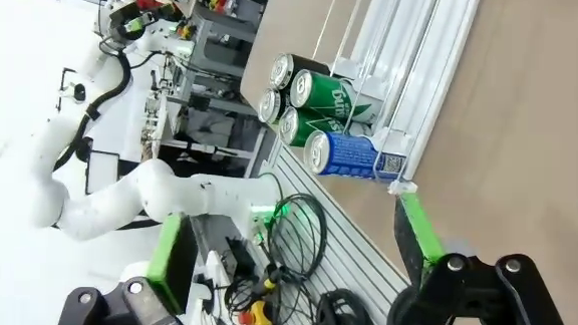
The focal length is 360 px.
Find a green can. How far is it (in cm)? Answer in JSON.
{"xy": [320, 92], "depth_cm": 46.8}
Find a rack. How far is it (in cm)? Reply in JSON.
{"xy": [402, 59], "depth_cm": 52.4}
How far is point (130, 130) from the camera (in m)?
2.364
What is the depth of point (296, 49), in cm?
82.3
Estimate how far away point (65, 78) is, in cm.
220.8
